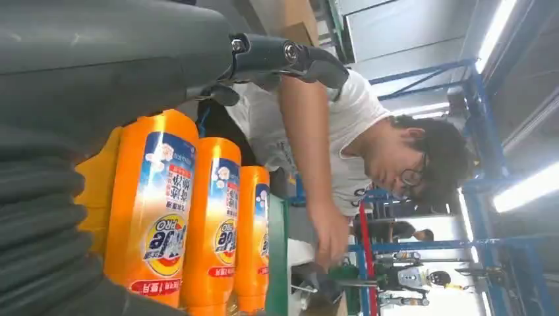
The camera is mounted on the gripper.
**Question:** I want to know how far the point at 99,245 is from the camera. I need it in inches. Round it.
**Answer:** ~12 inches

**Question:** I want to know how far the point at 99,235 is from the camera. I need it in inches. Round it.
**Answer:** ~12 inches

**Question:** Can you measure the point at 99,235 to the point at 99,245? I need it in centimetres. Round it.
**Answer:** ~1 centimetre

